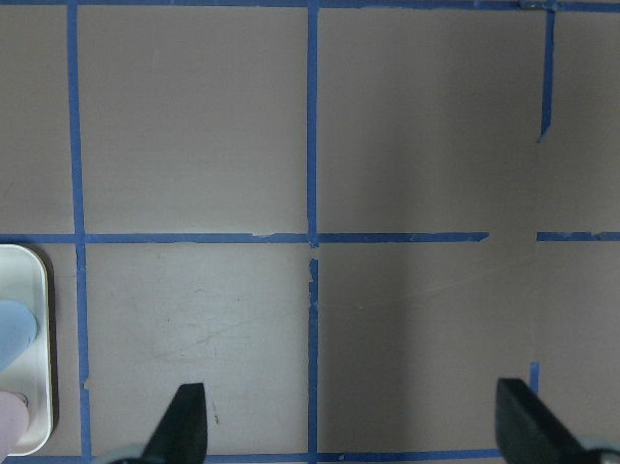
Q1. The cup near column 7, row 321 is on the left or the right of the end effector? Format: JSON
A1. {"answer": "left"}

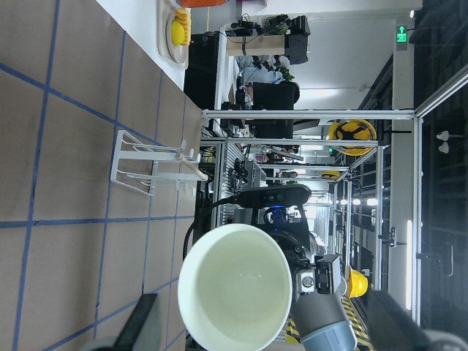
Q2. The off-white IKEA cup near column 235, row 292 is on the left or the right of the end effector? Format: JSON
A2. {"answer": "left"}

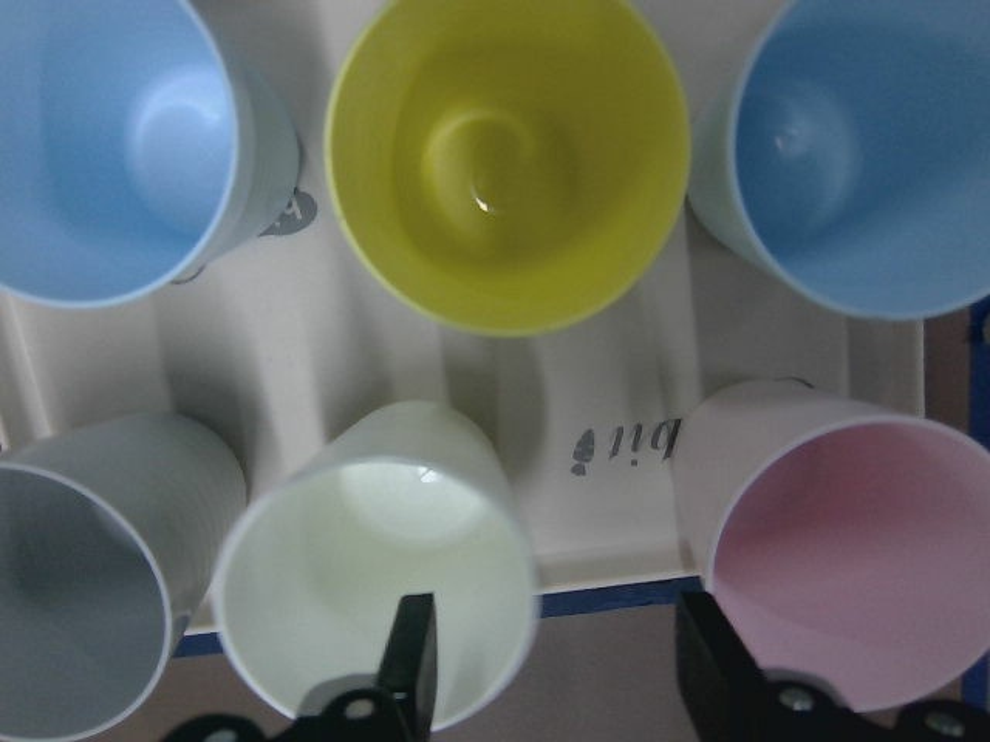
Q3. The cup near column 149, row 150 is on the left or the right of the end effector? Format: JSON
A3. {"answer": "left"}

